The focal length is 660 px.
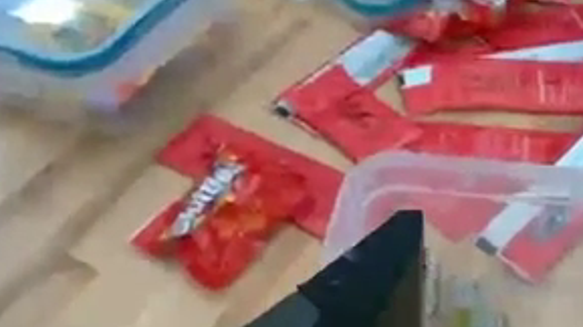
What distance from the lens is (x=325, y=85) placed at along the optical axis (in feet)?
1.525

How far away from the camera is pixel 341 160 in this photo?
0.419 m

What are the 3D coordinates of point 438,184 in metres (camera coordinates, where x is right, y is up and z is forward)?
(0.089, -0.013, 0.388)

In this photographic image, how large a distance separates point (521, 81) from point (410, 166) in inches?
4.47

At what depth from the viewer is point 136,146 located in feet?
1.471

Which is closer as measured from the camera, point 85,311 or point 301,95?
point 85,311

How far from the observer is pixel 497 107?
0.425 m

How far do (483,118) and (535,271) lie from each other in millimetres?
122

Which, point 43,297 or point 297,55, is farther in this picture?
point 297,55

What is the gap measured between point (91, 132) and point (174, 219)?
4.25 inches

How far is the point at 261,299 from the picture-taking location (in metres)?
0.356

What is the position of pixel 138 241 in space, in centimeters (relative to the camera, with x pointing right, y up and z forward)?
(-8.2, -4.3, 39.1)

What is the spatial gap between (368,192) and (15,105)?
0.250 meters

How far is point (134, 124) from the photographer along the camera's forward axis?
0.462 metres

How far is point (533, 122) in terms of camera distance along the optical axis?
0.415 metres

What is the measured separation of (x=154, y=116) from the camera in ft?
1.532

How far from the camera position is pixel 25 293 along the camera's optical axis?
0.380 metres

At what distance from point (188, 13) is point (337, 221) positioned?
172 millimetres

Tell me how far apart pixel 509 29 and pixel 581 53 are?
0.061 meters

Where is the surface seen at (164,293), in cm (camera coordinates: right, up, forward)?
(-6.4, -6.8, 36.7)
